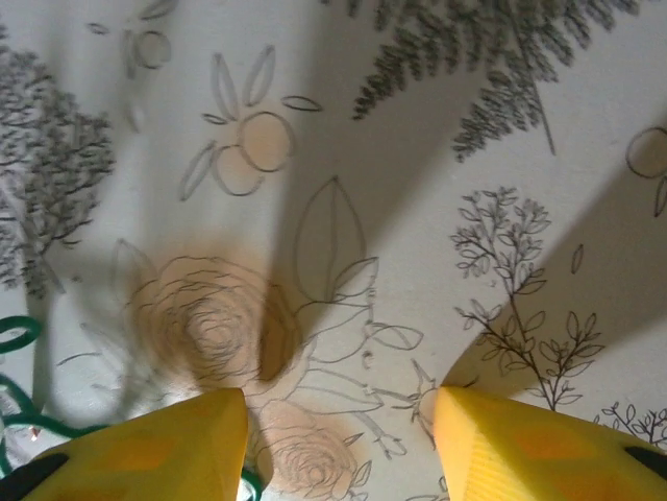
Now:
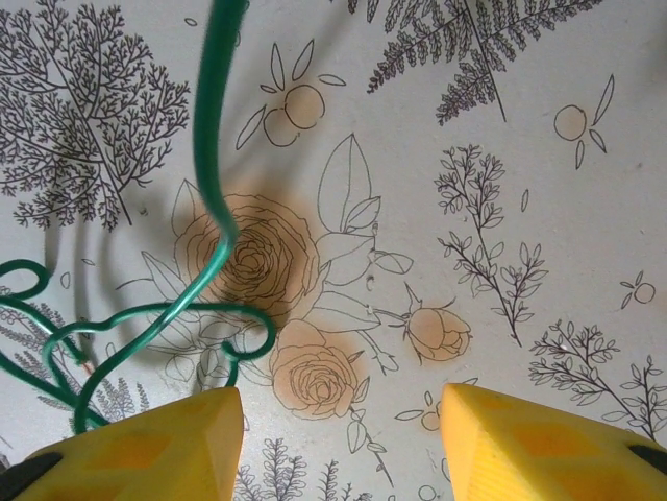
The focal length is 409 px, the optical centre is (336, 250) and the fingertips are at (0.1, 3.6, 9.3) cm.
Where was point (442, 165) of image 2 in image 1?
[461, 215]
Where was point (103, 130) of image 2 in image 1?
[10, 180]
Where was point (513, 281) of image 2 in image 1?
[555, 357]
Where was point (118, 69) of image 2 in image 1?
[12, 99]
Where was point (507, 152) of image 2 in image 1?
[554, 196]
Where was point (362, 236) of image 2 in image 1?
[354, 306]
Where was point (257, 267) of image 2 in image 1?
[224, 342]
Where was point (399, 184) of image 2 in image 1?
[402, 241]
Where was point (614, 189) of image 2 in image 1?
out of view
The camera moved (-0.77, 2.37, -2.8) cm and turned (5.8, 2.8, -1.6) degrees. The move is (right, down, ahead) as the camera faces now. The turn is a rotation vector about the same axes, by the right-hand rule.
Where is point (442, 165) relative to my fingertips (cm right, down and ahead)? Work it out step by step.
Same point in image 1: (461, 215)
Lens distortion: small
With the camera's turn undone = (461, 215) rotated by (-5.8, -2.8, 1.6) degrees = (439, 260)
Disparity in y = 260 - 165 = 95 px
Pixels from centre = 260 - 250 = 10 px
Depth = (focal length * move down - pixels from centre * move ahead) / disparity = (409 * 2.37 - 10 * (-2.8)) / 95 = (969.33 - (-28)) / 95 = 997.33 / 95 = 10.5 cm
Right of the camera = (x - centre x) * depth / focal length = (442 - 336) * 10.5 / 409 = 2.7 cm
Down from the camera = (y - centre y) * depth / focal length = (165 - 250) * 10.5 / 409 = -2.2 cm
Offset = (right, down, depth) - fingertips = (2.7, -2.2, 10.5) - (0.1, 3.6, 9.3) = (2.6, -5.8, 1.2) cm
Is that point where the fingertips would close? no
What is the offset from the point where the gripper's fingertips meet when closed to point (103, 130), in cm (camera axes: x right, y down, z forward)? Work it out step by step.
Same point in image 1: (10, 180)
Lens distortion: small
With the camera's turn undone = (10, 180) rotated by (-5.8, -2.8, 1.6) degrees = (-18, 210)
Disparity in x = -18 - 103 = -121 px
Pixels from centre = -18 - 336 = -354 px
Depth = (focal length * move right - pixels from centre * move ahead) / disparity = (409 * (-0.77) - (-354) * (-2.8)) / (-121) = (-314.93 - 991.2) / (-121) = -1306.13 / (-121) = 10.8 cm
Right of the camera = (x - centre x) * depth / focal length = (103 - 336) * 10.8 / 409 = -6.2 cm
Down from the camera = (y - centre y) * depth / focal length = (130 - 250) * 10.8 / 409 = -3.2 cm
Offset = (right, down, depth) - fingertips = (-6.2, -3.2, 10.8) - (0.1, 3.6, 9.3) = (-6.3, -6.8, 1.5) cm
Is that point where the fingertips would close? no
